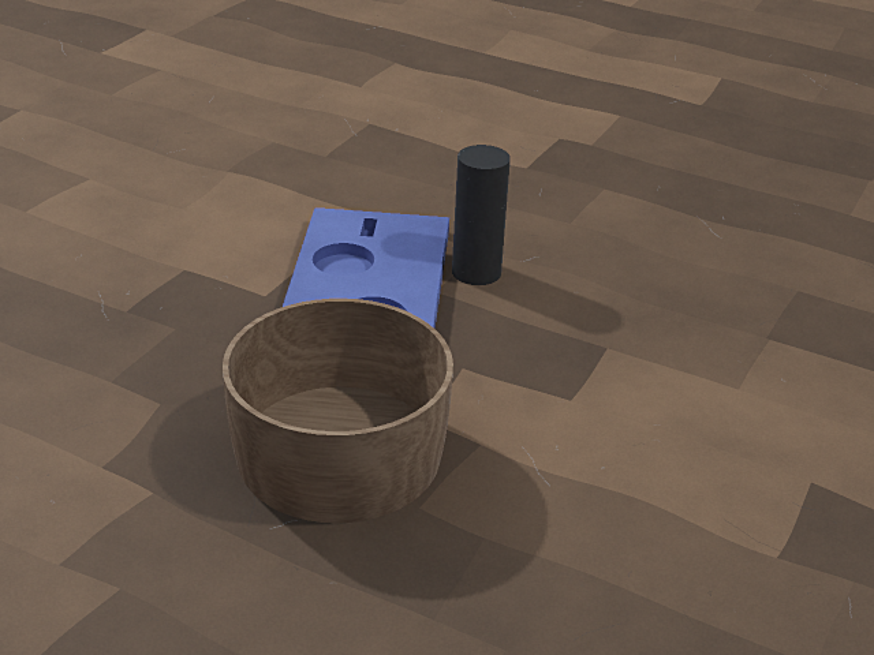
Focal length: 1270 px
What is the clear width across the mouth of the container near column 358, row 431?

8 centimetres

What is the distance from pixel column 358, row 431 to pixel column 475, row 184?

17 centimetres

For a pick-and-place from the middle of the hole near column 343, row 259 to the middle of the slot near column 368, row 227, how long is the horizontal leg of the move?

3 centimetres

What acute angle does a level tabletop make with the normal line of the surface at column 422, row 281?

90°

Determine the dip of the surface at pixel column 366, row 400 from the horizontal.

0°

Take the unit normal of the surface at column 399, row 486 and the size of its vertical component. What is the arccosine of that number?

84°

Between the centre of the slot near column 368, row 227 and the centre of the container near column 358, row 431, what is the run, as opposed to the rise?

16 centimetres

